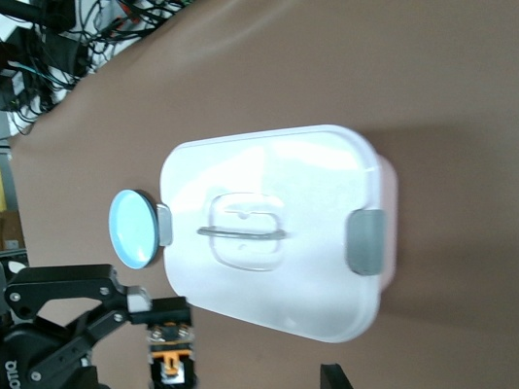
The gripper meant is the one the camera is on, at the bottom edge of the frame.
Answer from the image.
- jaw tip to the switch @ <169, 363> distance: 6.9cm
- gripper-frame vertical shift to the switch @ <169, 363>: down 2.4cm
